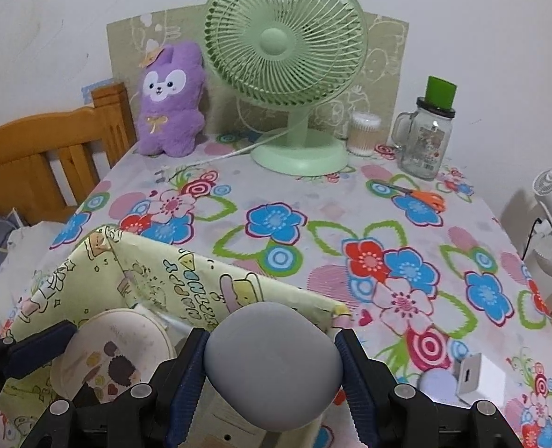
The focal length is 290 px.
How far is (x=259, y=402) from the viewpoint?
8.5 cm

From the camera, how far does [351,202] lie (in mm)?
402

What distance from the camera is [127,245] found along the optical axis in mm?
192

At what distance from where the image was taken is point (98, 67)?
47.7cm

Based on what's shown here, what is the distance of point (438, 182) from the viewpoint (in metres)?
0.475

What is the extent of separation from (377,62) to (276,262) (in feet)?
1.480

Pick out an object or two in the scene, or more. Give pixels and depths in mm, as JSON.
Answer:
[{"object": "green fan", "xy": [284, 50], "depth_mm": 297}, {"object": "white charger", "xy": [481, 377], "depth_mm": 165}, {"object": "floral tablecloth", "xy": [322, 223], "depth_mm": 362}]

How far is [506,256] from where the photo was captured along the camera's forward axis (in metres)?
0.331

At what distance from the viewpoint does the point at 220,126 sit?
1.914 ft

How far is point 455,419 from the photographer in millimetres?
57

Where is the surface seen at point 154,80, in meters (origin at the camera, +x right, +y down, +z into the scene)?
(-0.216, -0.269, 0.446)

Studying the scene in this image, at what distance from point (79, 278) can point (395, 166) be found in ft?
1.703

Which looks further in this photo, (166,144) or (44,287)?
(166,144)

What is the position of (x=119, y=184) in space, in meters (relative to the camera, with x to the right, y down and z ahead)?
(-0.262, -0.073, 0.435)

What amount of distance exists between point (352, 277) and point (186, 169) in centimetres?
32.6

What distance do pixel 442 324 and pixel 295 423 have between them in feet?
0.769

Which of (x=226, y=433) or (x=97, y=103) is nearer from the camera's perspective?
(x=226, y=433)

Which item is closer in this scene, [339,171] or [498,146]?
[339,171]
